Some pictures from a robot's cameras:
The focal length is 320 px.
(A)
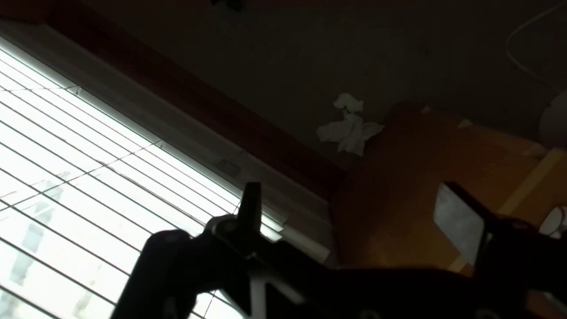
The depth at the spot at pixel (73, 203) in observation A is 46.6 centimeters.
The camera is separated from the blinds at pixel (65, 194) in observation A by 46.8 centimeters.
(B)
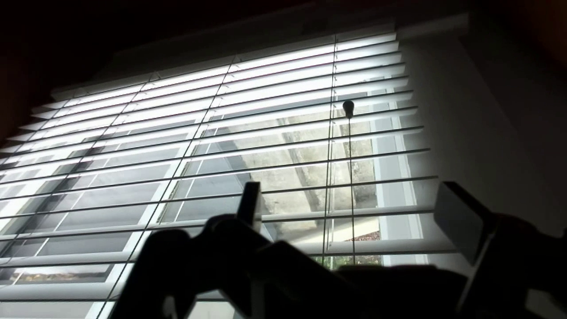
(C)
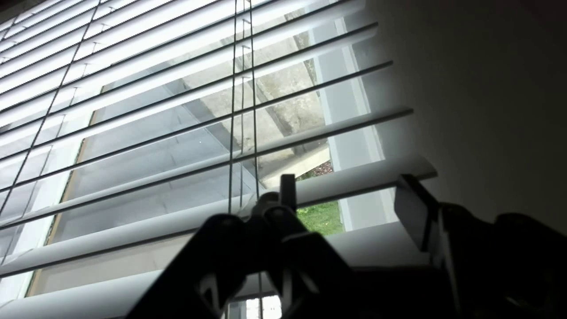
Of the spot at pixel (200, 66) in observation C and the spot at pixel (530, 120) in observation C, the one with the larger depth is the spot at pixel (200, 66) in observation C.
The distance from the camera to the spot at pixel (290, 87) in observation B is 59.9 centimeters.
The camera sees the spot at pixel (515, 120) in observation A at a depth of 128.1 centimeters.
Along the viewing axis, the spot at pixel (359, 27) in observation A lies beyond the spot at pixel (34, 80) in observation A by 53.3 centimeters.
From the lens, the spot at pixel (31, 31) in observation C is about 57.0 centimeters away.
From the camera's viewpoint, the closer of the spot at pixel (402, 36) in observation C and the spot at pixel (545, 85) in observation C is the spot at pixel (545, 85) in observation C.
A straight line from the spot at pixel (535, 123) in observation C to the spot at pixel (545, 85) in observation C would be 3.2 centimeters long.
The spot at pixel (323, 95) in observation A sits 131.9 centimeters from the camera.
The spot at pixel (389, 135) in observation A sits 124.5 centimeters from the camera.
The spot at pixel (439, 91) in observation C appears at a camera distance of 24.3 centimeters.
